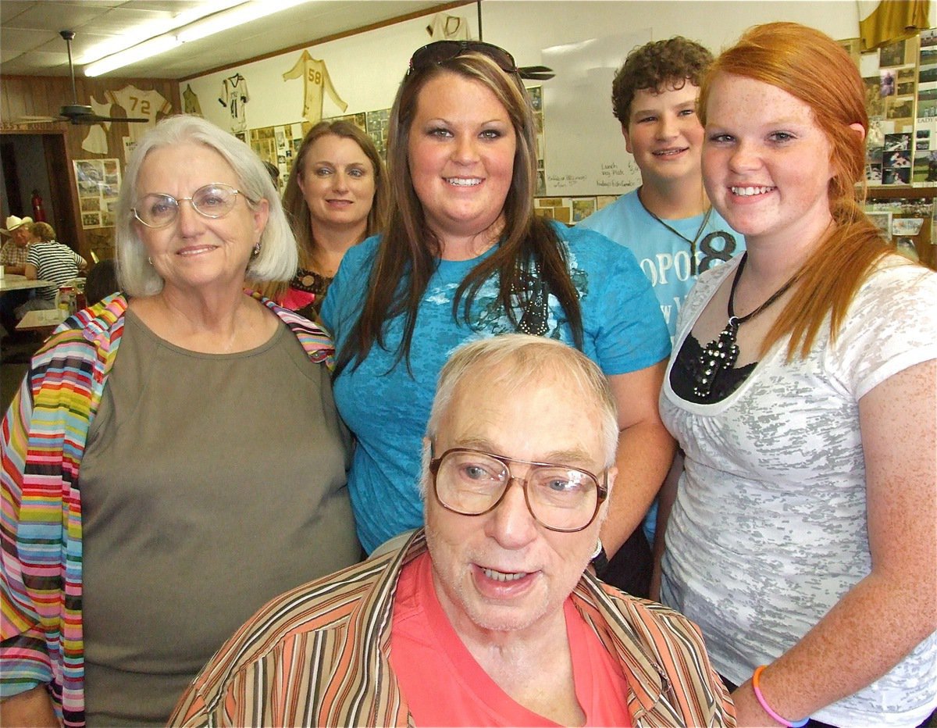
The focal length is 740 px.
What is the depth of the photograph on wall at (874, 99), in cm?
419.5
